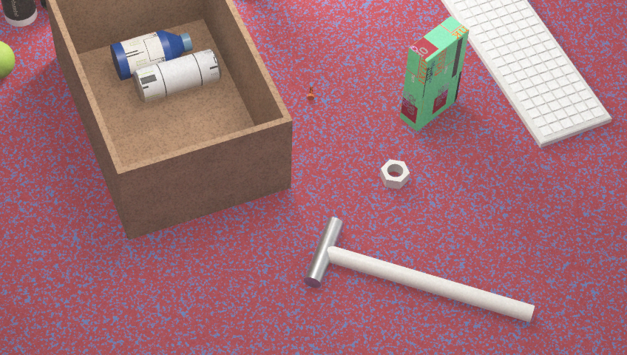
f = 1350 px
Checking: how far is the can seen at <177, 75> from my camera right now? Answer in a sentence.
Answer: The camera sees the can seen at <177, 75> at a depth of 6.9 feet.
What distance is the keyboard seen at <530, 68> from the camera at? Answer in a sentence.
Answer: Relative to the camera, the keyboard seen at <530, 68> sits at a depth of 7.2 feet.
Range to the box seen at <433, 73>? Answer in a sentence.
Answer: Looking through the camera, the box seen at <433, 73> is about 6.7 feet away.
please estimate depth for the point at <269, 316>
Answer in a sentence.
Answer: Measured from the camera, the point at <269, 316> is 6.3 feet away.
Along the viewing direction, how far away is the point at <526, 113>? Answer in a sentence.
Answer: Looking through the camera, the point at <526, 113> is about 7.0 feet away.
How far away from the viewer does the point at <366, 162> sit? Answer in a sentence.
Answer: By my estimate, the point at <366, 162> is 6.9 feet from the camera.
